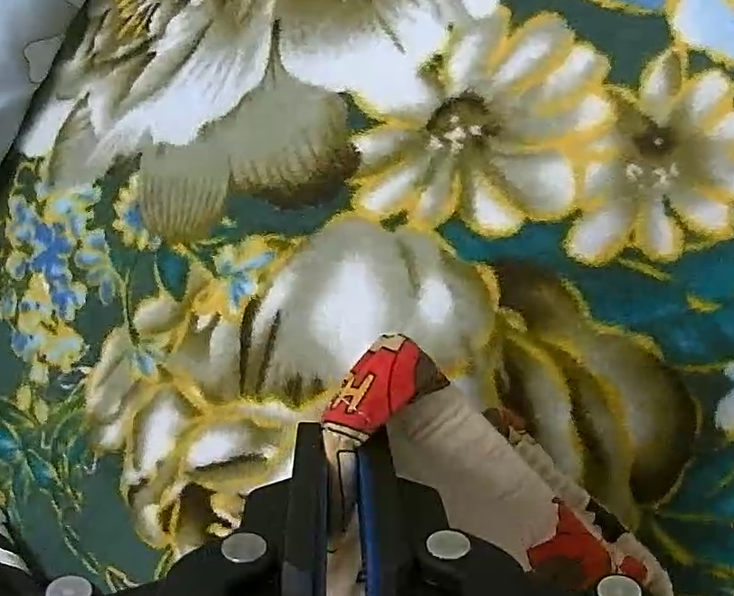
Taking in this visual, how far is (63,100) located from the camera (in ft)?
0.819

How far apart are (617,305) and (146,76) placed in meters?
0.218

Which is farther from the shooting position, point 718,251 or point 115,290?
point 115,290

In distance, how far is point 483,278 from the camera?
181mm

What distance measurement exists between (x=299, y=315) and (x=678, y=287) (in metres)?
0.132

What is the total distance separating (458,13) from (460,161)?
0.056 m

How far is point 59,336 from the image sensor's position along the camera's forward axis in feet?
0.814

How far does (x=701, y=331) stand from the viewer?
0.510ft

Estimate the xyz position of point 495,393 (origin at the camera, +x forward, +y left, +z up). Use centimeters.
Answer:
(17.9, -4.2, -3.1)

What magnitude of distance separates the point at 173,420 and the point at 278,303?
7.1 cm

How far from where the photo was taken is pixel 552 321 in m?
0.173

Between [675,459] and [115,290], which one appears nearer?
[675,459]

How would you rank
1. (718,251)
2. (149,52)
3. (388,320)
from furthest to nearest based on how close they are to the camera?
(149,52) → (388,320) → (718,251)

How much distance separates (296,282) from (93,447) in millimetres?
136

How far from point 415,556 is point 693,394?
12.3cm

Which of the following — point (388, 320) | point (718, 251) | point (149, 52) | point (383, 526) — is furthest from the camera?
point (149, 52)

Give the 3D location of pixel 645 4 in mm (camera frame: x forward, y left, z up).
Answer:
(157, -98, 100)

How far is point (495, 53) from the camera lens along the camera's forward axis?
6.97 inches

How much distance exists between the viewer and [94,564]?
0.802 feet

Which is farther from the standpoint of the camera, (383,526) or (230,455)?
(230,455)

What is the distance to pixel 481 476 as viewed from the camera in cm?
13.6

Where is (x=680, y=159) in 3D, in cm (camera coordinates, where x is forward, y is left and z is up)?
(15.7, -10.2, 4.4)

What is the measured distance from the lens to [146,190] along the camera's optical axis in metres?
0.228
